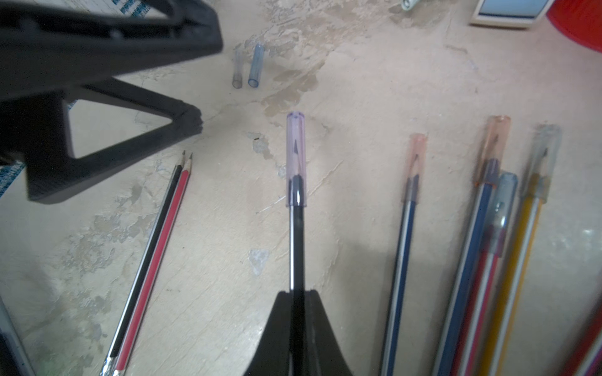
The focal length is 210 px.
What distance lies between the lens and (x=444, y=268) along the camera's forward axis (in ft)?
0.419

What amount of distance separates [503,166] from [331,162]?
4.39 inches

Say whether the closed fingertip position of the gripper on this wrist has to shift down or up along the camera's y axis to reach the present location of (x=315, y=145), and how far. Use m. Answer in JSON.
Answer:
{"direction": "up", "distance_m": 0.083}

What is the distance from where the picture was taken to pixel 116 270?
0.639ft

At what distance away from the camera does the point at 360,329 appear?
129 millimetres

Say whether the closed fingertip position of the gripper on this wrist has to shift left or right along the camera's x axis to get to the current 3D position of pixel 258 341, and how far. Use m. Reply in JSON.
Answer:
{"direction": "left", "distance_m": 0.027}

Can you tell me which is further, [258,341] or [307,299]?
[258,341]

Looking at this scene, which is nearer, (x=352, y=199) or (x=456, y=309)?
(x=456, y=309)

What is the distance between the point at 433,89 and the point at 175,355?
0.891ft

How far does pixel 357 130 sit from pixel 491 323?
5.42 inches

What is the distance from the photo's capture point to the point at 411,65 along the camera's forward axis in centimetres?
17.9

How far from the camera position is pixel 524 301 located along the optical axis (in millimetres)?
114

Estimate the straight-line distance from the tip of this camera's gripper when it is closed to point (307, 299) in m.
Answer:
0.012

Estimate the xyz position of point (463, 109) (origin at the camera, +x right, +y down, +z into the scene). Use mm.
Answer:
(122, -53, 155)

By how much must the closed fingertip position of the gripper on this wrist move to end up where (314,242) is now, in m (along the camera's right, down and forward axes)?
(0.012, -0.013, 0.058)

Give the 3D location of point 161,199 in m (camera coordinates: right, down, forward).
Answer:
(-0.133, 0.011, 0.207)

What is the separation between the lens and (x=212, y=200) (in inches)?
7.49

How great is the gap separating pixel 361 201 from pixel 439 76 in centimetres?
11.5

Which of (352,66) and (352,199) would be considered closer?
(352,199)

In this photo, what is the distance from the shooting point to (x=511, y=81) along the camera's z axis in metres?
0.152

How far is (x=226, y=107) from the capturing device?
224 mm

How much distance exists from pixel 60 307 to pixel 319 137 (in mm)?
283

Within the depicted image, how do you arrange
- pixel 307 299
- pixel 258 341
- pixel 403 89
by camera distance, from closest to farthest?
pixel 307 299 < pixel 258 341 < pixel 403 89

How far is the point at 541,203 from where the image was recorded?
0.122 m

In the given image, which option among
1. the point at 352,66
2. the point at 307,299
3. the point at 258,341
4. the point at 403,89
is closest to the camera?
the point at 307,299

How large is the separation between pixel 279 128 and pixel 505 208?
16.8cm

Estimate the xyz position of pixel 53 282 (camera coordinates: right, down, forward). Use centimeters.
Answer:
(-24.4, 9.0, 21.2)
